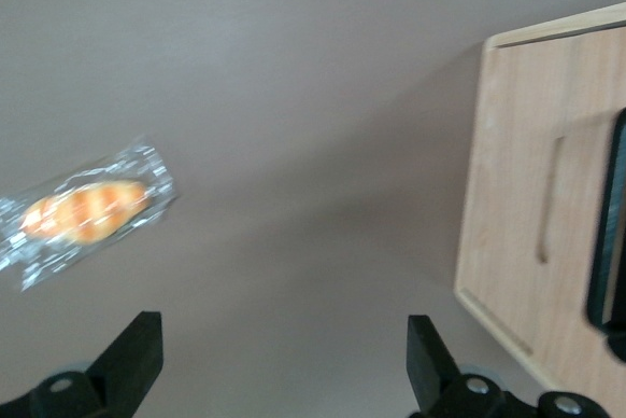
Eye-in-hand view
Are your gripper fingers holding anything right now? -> No, nothing is between them.
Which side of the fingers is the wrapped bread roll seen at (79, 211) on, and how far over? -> Approximately 228 mm to the left.
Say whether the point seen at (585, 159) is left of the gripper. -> No
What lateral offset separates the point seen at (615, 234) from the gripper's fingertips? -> Approximately 221 mm to the right.
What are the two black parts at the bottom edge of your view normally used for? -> Gripping and picking up objects
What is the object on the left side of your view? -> It is a bread roll in a clear plastic wrapper.
